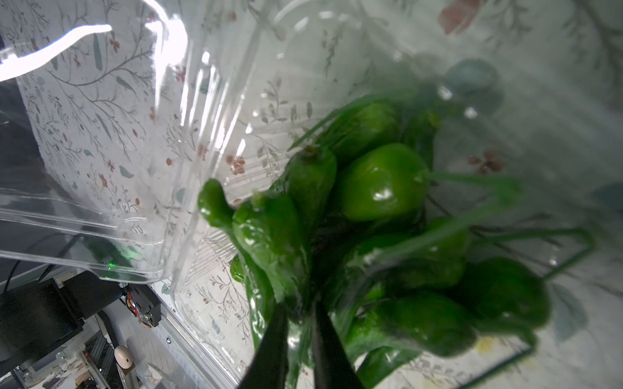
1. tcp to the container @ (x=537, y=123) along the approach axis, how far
0.011 m
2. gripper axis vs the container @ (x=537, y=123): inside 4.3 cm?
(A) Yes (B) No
(B)
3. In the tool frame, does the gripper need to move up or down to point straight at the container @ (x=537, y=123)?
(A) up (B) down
(A)
